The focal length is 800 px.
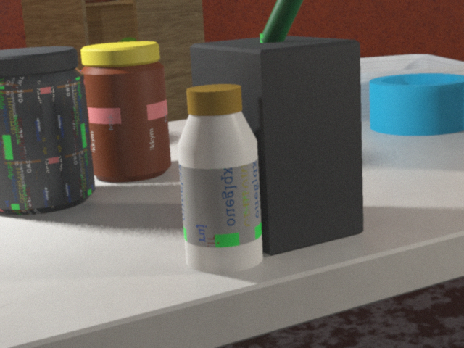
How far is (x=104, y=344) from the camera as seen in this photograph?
38.6cm

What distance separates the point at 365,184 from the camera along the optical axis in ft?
1.995

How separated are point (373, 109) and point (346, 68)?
34.9cm

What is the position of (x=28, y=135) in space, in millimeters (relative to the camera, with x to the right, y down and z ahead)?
(-143, -27, 561)

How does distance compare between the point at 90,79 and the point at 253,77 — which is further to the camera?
the point at 90,79

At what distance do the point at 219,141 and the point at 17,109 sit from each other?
0.194 metres

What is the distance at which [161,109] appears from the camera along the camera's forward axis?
65.8cm

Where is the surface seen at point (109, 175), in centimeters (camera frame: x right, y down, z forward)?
(-10.0, 0.1, 65.4)

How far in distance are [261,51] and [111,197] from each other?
0.225 m

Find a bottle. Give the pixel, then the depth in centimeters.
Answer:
[220,183], 43.0 centimeters

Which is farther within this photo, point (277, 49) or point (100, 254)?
point (100, 254)

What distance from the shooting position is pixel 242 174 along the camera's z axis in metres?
0.433

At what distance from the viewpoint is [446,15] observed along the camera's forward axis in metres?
4.043

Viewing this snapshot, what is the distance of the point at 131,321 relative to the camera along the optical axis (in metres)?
0.390

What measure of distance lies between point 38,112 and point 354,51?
22.9 centimetres

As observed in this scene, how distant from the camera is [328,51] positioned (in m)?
0.456

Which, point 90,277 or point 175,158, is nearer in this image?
point 90,277

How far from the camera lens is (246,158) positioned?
433mm
